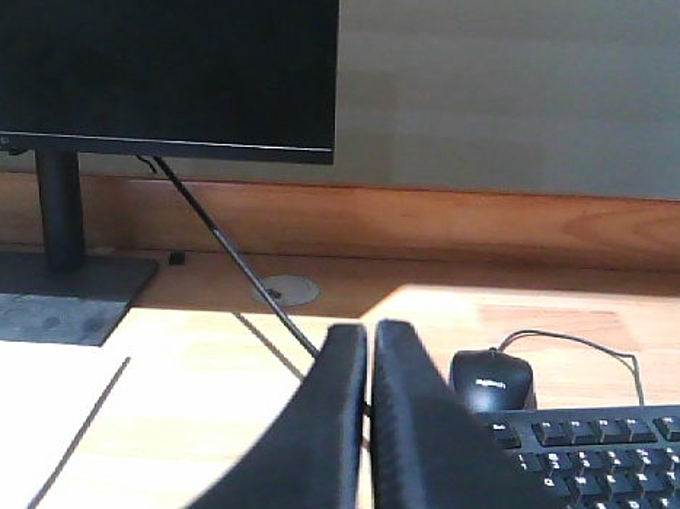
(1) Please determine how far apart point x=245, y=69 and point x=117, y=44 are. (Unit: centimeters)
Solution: The straight-line distance between point x=245, y=69 and point x=117, y=44 is 10.2 cm.
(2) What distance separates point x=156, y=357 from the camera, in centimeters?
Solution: The estimated depth of point x=156, y=357 from the camera is 56.8 cm.
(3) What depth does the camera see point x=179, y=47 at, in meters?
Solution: Seen from the camera, point x=179, y=47 lies at a depth of 0.549 m.
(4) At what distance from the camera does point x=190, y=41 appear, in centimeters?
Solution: Point x=190, y=41 sits 54.6 cm from the camera.
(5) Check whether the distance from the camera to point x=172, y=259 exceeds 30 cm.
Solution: Yes
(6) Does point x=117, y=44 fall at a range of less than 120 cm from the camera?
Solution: Yes
